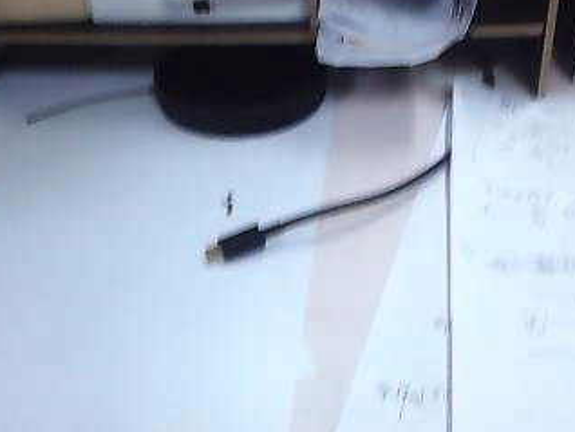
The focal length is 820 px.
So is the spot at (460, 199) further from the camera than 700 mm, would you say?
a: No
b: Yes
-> a: No
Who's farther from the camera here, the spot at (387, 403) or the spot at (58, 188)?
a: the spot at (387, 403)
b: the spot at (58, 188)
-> b: the spot at (58, 188)
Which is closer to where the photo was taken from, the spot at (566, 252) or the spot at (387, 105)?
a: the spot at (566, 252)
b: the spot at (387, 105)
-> a: the spot at (566, 252)
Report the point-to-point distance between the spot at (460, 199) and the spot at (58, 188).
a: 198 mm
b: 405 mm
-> a: 198 mm
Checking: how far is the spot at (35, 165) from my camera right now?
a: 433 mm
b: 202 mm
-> a: 433 mm
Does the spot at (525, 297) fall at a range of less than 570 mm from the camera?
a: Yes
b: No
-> a: Yes
